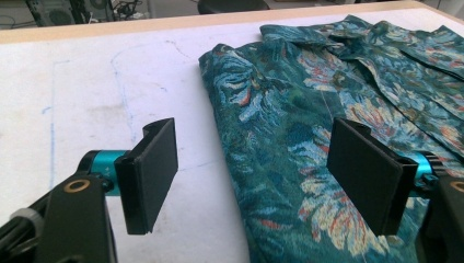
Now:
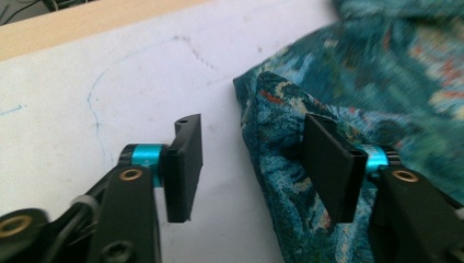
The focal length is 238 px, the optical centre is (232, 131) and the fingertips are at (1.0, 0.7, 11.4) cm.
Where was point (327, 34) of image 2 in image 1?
[251, 44]
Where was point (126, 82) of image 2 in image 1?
[135, 57]
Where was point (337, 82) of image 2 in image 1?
[255, 66]
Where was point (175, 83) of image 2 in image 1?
[165, 61]
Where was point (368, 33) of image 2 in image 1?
[273, 46]
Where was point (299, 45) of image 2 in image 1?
[236, 48]
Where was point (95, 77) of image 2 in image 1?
[116, 52]
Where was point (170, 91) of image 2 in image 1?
[161, 64]
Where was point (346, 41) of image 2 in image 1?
[261, 48]
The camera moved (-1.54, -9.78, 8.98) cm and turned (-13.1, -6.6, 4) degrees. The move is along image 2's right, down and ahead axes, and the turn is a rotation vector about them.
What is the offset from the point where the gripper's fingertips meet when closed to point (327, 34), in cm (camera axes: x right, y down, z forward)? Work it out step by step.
Match in image 1: (251, 44)
Lens distortion: small
Without the rotation = (251, 44) rotated by (13.1, 6.6, -4) degrees = (274, -29)
Disparity in y = -29 − 34 = -63 px
Pixels from centre = -29 − 131 = -160 px
Depth = (focal length × move down − pixels from centre × move ahead) ÷ disparity = (238 × (-9.78) − (-160) × 8.98) ÷ (-63) = (-2327.64 − (-1436.8)) ÷ (-63) = -890.84 ÷ (-63) = 14.1 cm
Right of the camera = (x − centre x) × depth ÷ focal length = (327 − 232) × 14.1 ÷ 238 = 5.6 cm
Down from the camera = (y − centre y) × depth ÷ focal length = (34 − 131) × 14.1 ÷ 238 = -5.7 cm
From the fingertips = (right, down, depth) − fingertips = (5.6, -5.7, 14.1) − (1.0, 0.7, 11.4) = (4.6, -6.4, 2.7) cm
Is that point where the fingertips would close? no
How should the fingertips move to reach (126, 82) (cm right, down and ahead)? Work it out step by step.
Match in image 1: (135, 57)
Lens distortion: small
Without the rotation = (135, 57) rotated by (13.1, 6.6, -4) degrees = (151, 3)
Disparity in y = 3 − 82 = -79 px
Pixels from centre = 3 − 131 = -128 px
Depth = (focal length × move down − pixels from centre × move ahead) ÷ disparity = (238 × (-9.78) − (-128) × 8.98) ÷ (-79) = (-2327.64 − (-1149.44)) ÷ (-79) = -1178.2 ÷ (-79) = 14.9 cm
Right of the camera = (x − centre x) × depth ÷ focal length = (126 − 232) × 14.9 ÷ 238 = -6.6 cm
Down from the camera = (y − centre y) × depth ÷ focal length = (82 − 131) × 14.9 ÷ 238 = -3.1 cm
From the fingertips = (right, down, depth) − fingertips = (-6.6, -3.1, 14.9) − (1.0, 0.7, 11.4) = (-7.6, -3.8, 3.5) cm
Is that point where the fingertips would close? no
